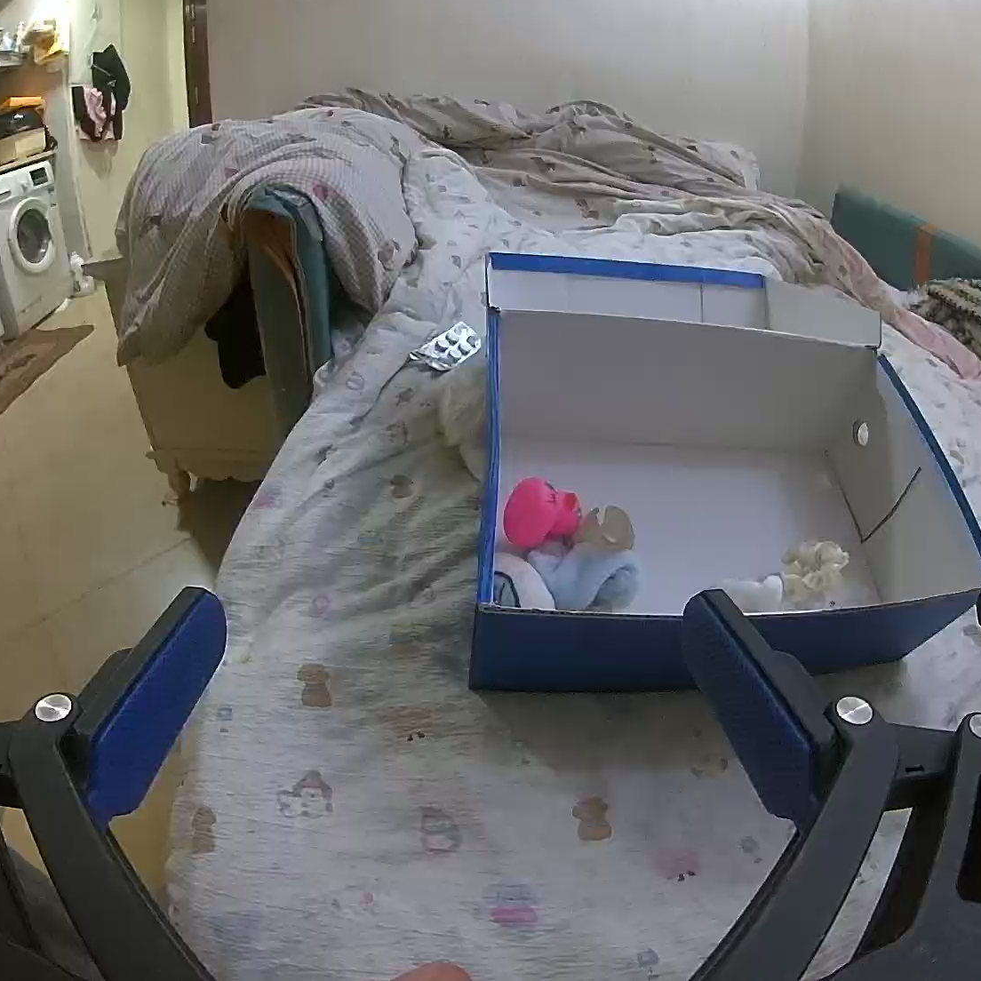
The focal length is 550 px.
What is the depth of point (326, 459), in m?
0.471
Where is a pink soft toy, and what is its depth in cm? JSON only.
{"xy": [540, 514], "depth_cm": 32.9}
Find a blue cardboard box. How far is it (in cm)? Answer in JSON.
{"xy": [737, 409], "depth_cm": 41.4}
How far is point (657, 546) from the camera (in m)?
0.376
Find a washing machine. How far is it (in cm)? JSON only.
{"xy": [17, 212], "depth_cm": 189.0}
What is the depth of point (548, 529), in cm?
33.2
